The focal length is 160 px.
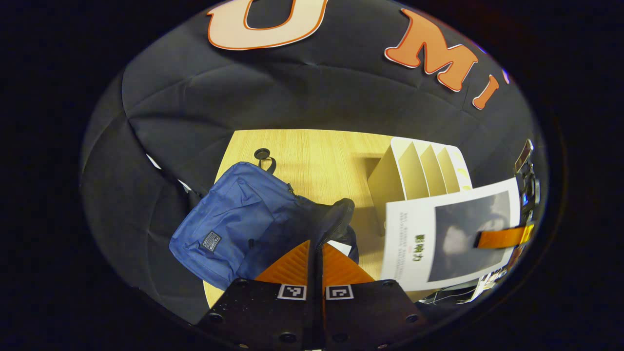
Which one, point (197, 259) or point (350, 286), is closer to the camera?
point (350, 286)

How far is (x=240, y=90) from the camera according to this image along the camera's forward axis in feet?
1.21

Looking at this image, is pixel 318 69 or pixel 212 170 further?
pixel 212 170

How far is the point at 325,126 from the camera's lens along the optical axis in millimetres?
572

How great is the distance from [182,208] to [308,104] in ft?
2.56

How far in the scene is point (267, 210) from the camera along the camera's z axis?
30.9cm

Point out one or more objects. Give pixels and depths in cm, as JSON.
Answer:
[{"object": "table", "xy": [317, 161], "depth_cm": 53.3}, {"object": "schoolbag", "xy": [234, 229], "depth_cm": 26.8}]

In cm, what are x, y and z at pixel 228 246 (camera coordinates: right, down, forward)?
(-16.3, 14.6, 24.6)

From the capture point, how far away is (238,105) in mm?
429

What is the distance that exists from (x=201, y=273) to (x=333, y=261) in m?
0.28

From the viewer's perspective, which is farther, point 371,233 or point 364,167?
point 364,167

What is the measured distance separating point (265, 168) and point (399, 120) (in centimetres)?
54.7

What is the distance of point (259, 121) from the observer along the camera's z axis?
0.53 meters

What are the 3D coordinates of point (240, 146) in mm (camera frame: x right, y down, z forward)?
(-279, -147, 546)

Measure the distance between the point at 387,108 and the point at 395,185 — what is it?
332 mm

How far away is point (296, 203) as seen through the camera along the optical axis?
337 mm

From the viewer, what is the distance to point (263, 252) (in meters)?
0.26

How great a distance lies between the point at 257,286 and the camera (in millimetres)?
63
